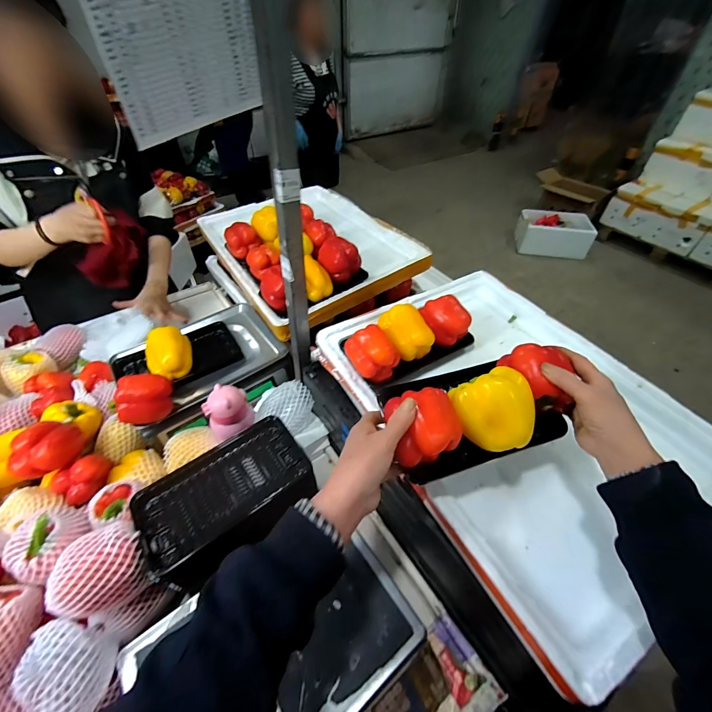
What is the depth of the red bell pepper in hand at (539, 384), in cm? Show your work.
Endpoints: (512, 350), (571, 413)
True size: about 11.7 cm
Apparent size = sqrt((571 - 512)^2 + (413 - 350)^2) = 86 px
Focal length: about 340 px
Distance = focal length * true size / apparent size = 340 * 11.7 / 86 = 46.3 cm
